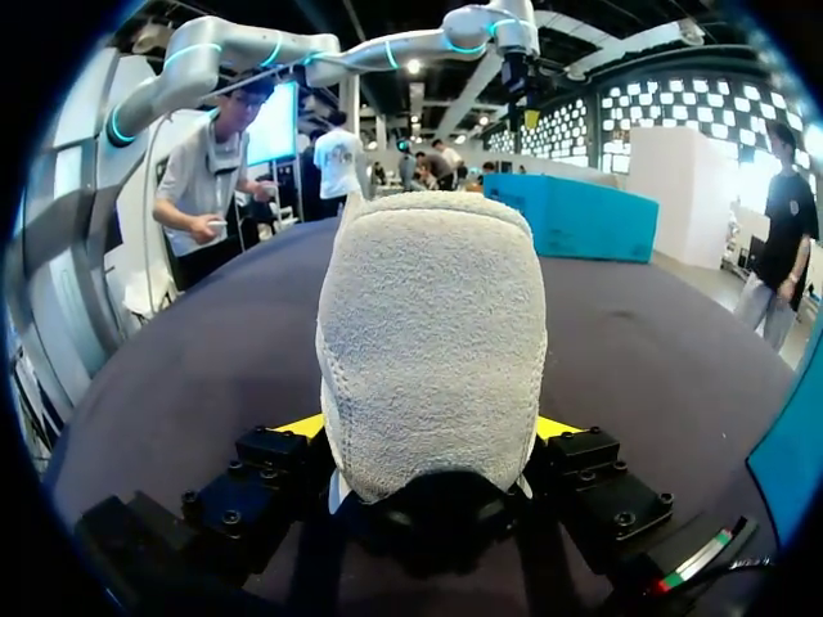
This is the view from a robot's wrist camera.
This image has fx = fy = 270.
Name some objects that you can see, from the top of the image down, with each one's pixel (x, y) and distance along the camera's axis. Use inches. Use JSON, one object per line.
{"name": "lit display screen", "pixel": [273, 135], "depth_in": 56.3}
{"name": "blue box", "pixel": [569, 219], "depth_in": 15.3}

